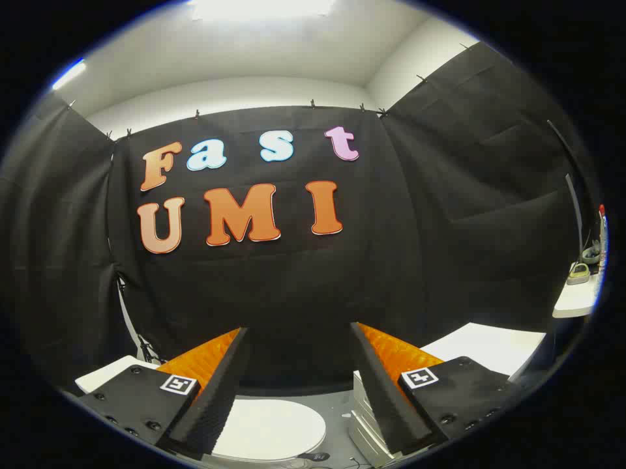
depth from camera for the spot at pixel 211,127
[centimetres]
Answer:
118.5 cm
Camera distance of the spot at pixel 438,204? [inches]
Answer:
42.7 in
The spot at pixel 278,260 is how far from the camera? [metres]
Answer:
1.097 m
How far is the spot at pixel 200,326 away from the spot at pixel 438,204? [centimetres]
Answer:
161.8 cm
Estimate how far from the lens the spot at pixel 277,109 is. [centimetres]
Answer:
129.3 cm
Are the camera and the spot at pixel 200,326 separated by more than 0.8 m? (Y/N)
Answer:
Y
